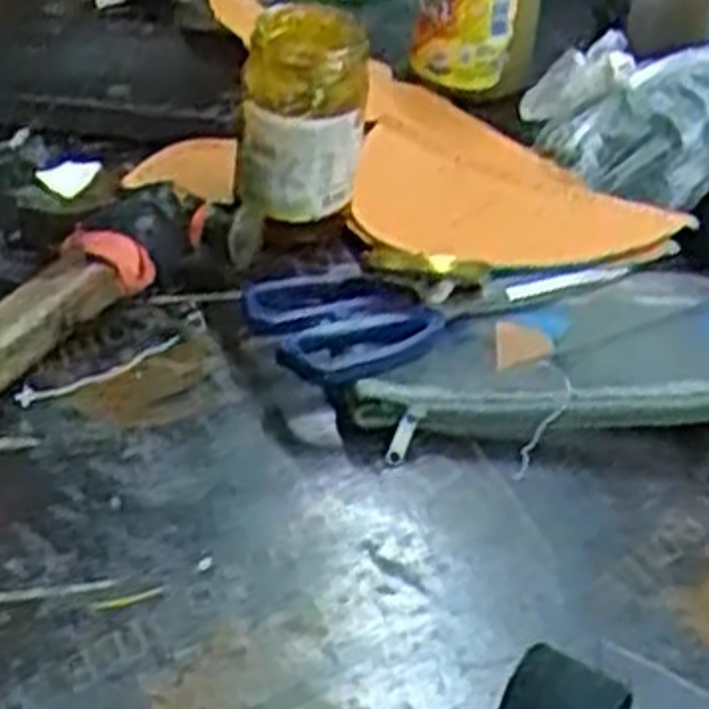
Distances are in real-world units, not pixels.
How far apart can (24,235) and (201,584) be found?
8.54 inches

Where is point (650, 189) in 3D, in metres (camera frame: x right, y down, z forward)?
(0.146, -0.081, 0.671)

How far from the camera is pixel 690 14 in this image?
788 mm

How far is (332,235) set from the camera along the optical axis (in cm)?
65.0

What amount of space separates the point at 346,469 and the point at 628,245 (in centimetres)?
20.5

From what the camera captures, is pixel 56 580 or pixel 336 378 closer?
pixel 56 580

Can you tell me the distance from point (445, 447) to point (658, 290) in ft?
0.465

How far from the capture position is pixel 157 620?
1.487 feet

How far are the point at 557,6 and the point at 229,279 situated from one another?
42.7 centimetres

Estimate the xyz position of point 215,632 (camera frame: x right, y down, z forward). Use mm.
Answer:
(-47, 94, 452)

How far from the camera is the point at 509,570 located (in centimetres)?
49.3

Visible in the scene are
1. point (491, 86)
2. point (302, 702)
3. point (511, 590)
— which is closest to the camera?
point (302, 702)

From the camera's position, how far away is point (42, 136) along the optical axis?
0.684 meters

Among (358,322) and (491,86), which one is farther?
(491,86)

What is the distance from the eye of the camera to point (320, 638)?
45.6cm

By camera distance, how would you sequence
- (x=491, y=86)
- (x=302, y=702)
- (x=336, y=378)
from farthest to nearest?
(x=491, y=86)
(x=336, y=378)
(x=302, y=702)

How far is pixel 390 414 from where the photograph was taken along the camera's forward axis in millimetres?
540

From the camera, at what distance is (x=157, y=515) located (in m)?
0.495

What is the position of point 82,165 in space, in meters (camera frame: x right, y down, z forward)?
(-0.138, -0.096, 0.677)

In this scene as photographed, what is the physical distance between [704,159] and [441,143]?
0.445 ft

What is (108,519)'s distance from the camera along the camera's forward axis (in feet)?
1.602

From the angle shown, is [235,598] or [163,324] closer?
[235,598]

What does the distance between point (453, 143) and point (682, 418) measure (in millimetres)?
224
